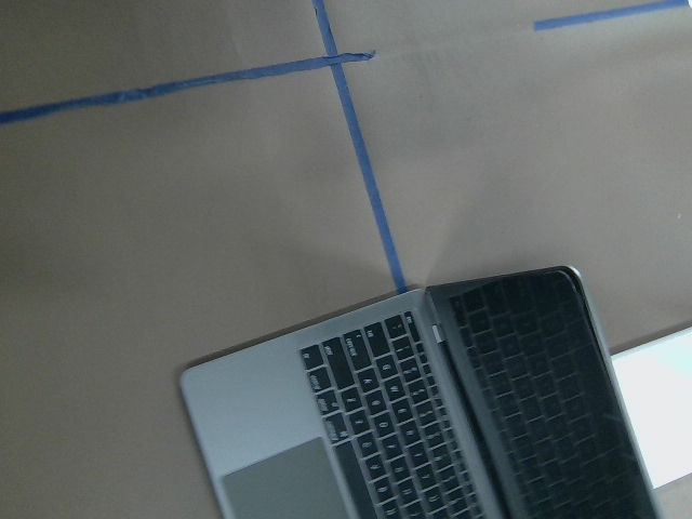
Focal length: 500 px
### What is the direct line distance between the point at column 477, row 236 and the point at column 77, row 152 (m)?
0.341

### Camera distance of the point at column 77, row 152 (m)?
0.394

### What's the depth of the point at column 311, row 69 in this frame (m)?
0.440

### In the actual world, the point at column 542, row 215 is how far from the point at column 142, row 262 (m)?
0.354

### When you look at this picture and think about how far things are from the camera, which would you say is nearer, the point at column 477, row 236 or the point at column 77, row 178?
point at column 77, row 178

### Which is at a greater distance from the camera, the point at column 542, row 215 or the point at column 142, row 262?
point at column 542, row 215

